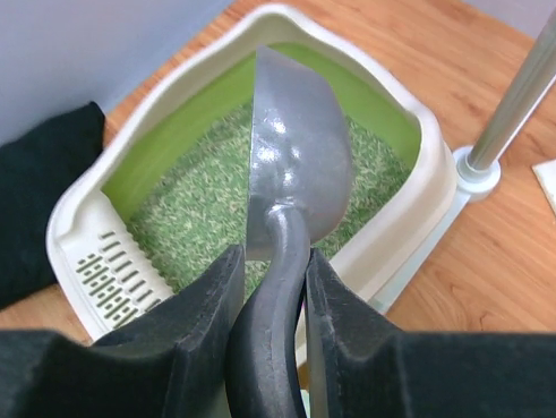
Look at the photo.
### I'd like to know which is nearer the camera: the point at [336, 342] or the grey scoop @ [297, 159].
The point at [336, 342]

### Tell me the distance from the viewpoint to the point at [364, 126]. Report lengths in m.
Around 0.507 m

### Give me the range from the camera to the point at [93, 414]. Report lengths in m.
Around 0.045 m

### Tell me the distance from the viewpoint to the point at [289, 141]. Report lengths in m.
Around 0.148 m

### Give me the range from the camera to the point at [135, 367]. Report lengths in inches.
Around 1.9 in

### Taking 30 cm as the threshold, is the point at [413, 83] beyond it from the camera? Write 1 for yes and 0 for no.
1

